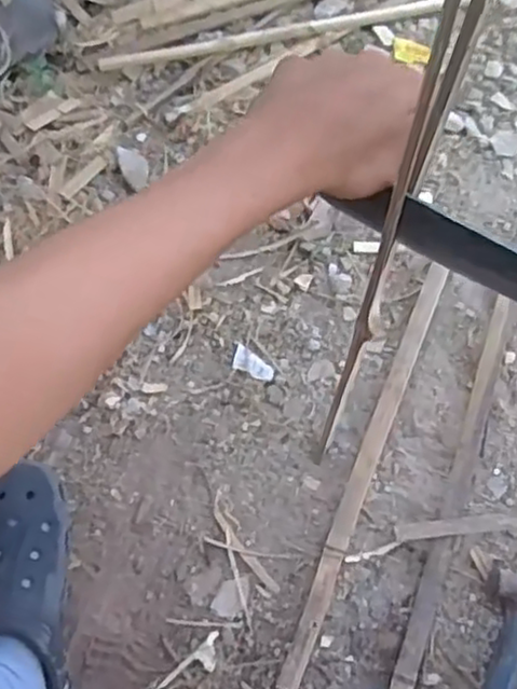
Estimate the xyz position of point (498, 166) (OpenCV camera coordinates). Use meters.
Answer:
(0.280, -0.208, 0.846)

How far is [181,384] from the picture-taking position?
2.471ft

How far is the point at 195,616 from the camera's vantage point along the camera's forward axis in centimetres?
66.8

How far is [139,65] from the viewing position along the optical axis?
0.88 m

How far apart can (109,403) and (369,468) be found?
25.9cm

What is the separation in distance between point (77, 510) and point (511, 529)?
40.8cm

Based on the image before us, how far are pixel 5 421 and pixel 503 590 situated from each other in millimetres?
498

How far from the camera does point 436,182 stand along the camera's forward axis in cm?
83.7

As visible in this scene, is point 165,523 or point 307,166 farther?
point 165,523

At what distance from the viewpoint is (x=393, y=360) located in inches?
29.12

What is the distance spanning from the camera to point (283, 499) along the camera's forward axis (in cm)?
71.0

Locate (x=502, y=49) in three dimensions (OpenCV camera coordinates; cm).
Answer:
(30.2, -36.7, 89.3)

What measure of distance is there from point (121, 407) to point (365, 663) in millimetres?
327

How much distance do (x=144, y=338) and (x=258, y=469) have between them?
18.0cm

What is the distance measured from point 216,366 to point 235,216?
15.96 inches

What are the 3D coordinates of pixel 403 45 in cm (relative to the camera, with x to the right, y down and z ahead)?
(17.5, -36.2, 87.8)

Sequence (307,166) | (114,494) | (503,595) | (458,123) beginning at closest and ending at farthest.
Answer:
(307,166) < (503,595) < (114,494) < (458,123)

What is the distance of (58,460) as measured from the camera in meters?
0.71

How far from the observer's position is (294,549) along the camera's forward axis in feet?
2.27

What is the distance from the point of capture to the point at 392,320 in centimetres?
77.4

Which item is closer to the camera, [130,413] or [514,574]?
[514,574]

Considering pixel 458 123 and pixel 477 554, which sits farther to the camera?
pixel 458 123

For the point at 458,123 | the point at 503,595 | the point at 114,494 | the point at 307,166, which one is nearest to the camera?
the point at 307,166
